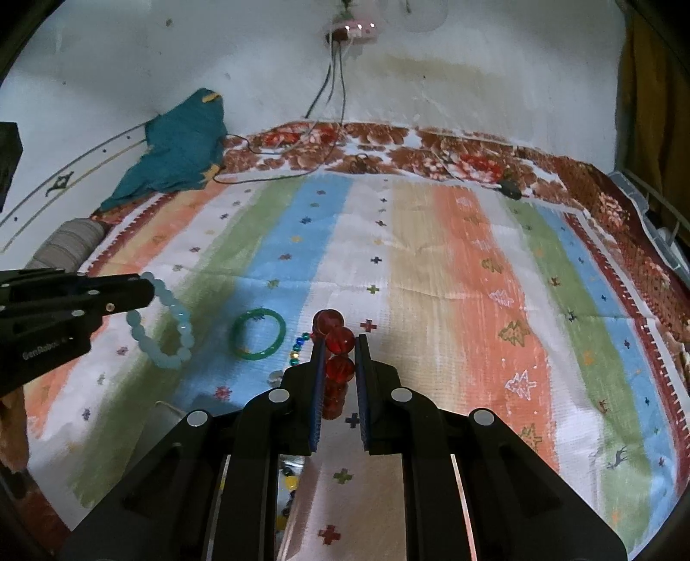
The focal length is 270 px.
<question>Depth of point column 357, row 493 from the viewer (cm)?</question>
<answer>17.2 cm from the camera.</answer>
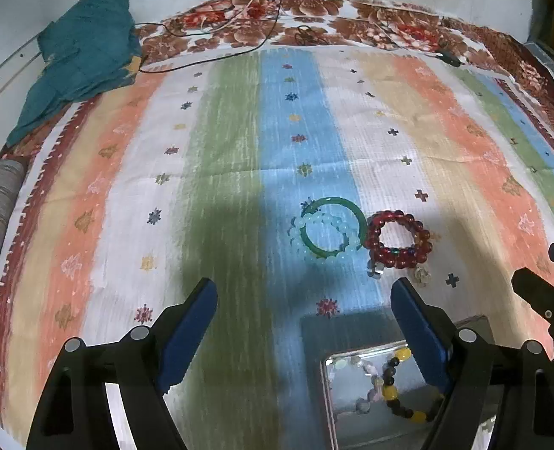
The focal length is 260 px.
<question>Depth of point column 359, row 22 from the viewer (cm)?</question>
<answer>58.6 cm from the camera.</answer>
